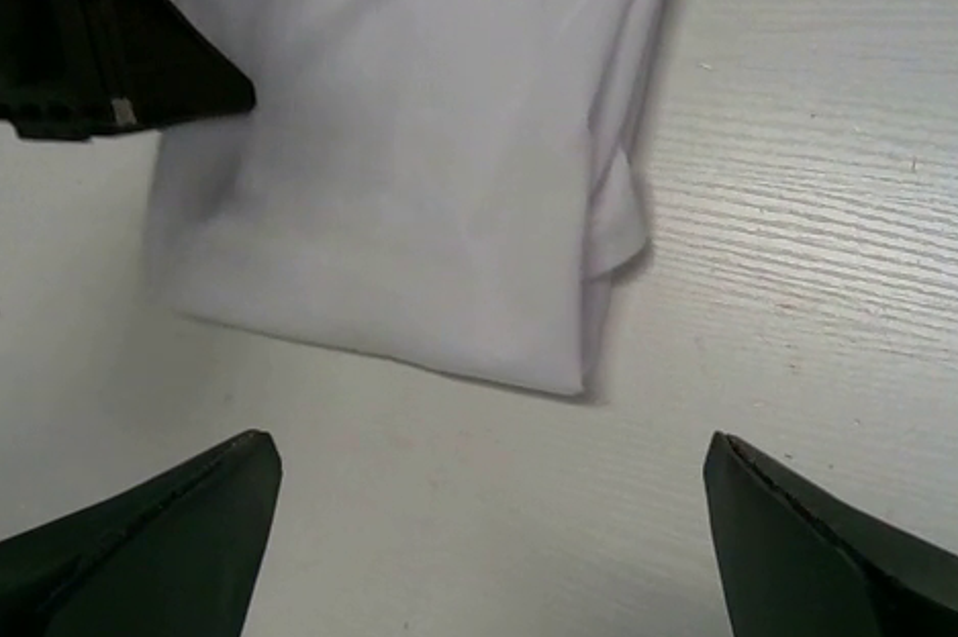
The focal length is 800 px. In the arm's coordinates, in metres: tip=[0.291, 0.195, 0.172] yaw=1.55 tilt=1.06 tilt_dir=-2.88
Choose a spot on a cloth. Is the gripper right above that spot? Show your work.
Cloth: pixel (421, 201)
Where the gripper would land: (700, 452)
Gap right in the picture ≈ -0.120 m
Gap up in the picture ≈ 0.109 m
Picture right, in the arm's axes = (cos(yaw), sin(yaw)) = (cos(1.55), sin(1.55)) = (0.021, 1.000)
Picture up, in the arm's axes = (-sin(yaw), cos(yaw)) = (-1.000, 0.021)
Move = gap right · picture right + gap up · picture up = -0.120 · (0.021, 1.000) + 0.109 · (-1.000, 0.021) = (-0.112, -0.118) m
New position = tip + move = (0.291, 0.195) + (-0.112, -0.118) = (0.179, 0.077) m
Distance to move = √((-0.112)² + (-0.118)²) = 0.163 m
Lined up (within 0.02 m)? 0.163 ≥ 0.02, so no
